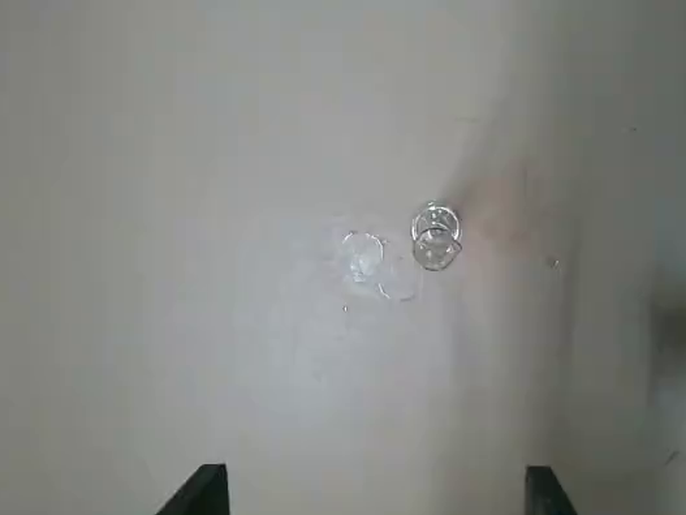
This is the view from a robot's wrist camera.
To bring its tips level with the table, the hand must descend 449 mm.
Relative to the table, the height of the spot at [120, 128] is 0 mm.
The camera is 589 mm above the table.
